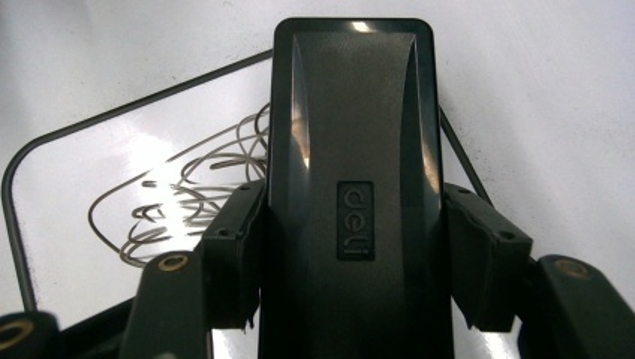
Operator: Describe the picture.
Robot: A black gripper holds a dark rectangular object marked "deli" above a white surface with a black outline and tangled loops of wire or scribbled lines.
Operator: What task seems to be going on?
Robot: The robot seems to be gripping an object to pick it up or put it down.
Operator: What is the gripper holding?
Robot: A black rectangular object marked "deli"
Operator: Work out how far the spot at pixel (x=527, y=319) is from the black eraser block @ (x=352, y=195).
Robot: 4.2cm
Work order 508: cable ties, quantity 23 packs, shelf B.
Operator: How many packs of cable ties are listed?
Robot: The work order lists 23 packs of cable ties.
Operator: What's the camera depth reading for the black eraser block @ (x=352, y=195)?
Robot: 7.9cm
